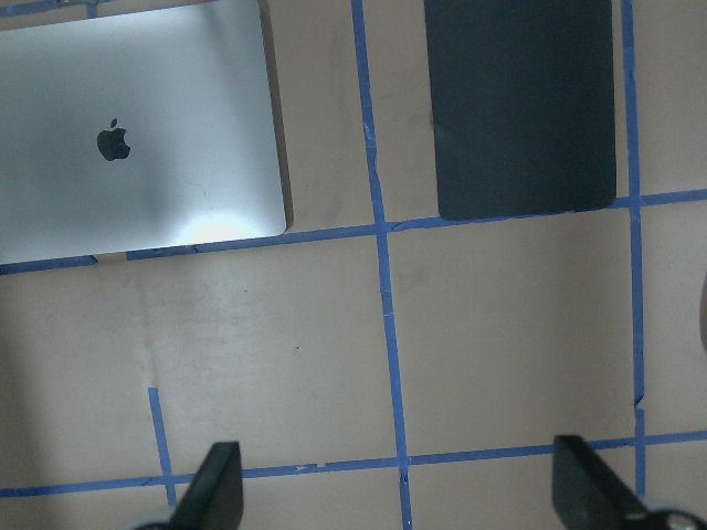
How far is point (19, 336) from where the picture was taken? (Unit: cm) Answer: 51cm
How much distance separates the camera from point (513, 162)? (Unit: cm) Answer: 47cm
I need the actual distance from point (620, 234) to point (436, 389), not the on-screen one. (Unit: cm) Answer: 23cm
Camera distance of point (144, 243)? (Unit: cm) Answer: 49cm
